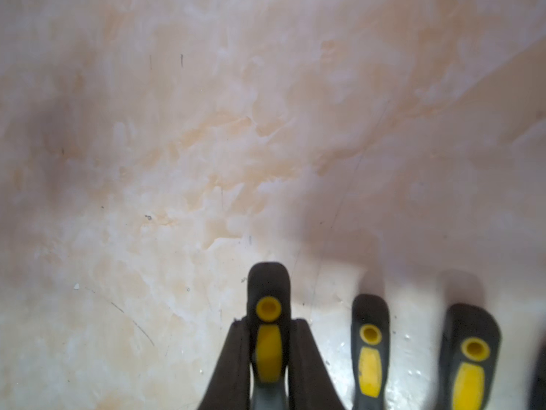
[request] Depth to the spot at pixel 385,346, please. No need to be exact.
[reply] Approx. 11 centimetres
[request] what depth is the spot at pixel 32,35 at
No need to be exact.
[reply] Approx. 20 centimetres
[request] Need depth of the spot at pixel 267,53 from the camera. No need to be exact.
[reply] Approx. 13 centimetres
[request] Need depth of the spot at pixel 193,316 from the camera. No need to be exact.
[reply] Approx. 16 centimetres
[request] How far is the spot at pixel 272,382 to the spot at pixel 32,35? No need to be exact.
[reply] Approx. 30 centimetres
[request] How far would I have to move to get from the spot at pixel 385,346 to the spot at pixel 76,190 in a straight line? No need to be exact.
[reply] Approx. 23 centimetres
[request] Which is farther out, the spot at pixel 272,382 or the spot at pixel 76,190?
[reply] The spot at pixel 76,190
